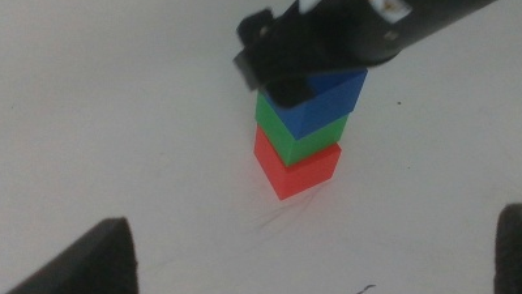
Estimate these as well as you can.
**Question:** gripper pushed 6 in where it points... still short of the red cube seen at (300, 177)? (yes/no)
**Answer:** Yes.

